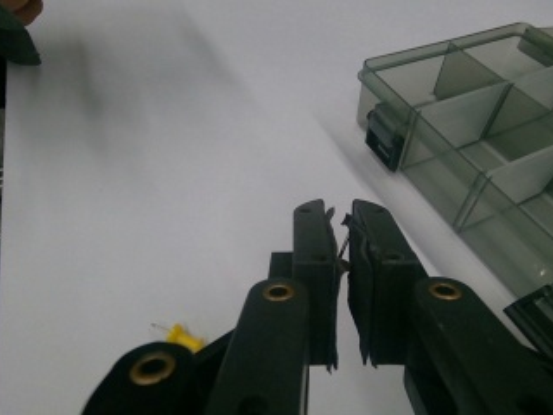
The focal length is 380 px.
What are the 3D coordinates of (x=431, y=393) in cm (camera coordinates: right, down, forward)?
(2.7, 3.3, 6.4)

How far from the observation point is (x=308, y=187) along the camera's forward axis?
207 mm

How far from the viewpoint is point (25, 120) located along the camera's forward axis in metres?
0.252

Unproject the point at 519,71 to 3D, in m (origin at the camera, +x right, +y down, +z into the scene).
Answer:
(0.171, -0.095, 0.250)

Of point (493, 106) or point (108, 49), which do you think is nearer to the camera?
point (493, 106)

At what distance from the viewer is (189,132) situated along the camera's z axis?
0.241m

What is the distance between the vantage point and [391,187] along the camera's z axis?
0.204m

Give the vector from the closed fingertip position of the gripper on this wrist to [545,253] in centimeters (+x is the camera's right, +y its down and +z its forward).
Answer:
(8.2, 0.8, 1.9)

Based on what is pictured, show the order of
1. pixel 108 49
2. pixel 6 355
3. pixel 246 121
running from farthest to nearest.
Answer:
pixel 108 49
pixel 246 121
pixel 6 355

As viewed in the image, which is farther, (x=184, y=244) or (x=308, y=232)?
(x=184, y=244)

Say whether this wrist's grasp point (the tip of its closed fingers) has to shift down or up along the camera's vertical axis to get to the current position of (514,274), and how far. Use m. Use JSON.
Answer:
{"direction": "down", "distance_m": 0.020}

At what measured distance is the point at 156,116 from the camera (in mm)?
251

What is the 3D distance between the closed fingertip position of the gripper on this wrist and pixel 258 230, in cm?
8.3

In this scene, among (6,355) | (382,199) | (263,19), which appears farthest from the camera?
(263,19)

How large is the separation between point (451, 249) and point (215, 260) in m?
0.114

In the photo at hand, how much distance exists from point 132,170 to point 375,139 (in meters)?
0.141

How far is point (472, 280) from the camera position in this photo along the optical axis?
16.6cm

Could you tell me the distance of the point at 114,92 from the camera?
0.884 ft

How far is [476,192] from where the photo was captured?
0.509ft

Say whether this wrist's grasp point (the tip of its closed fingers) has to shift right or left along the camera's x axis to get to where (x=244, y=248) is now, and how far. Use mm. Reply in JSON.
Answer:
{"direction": "left", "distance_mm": 33}

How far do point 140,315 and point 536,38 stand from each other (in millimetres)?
283

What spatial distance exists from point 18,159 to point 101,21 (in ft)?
0.556

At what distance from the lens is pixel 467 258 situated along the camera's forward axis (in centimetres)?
17.3

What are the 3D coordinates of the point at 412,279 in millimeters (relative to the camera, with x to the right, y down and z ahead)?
(27, 14, 73)

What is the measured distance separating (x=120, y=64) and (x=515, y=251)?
0.288 m

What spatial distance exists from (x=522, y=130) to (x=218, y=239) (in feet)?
0.566

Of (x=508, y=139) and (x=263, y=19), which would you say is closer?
(x=508, y=139)
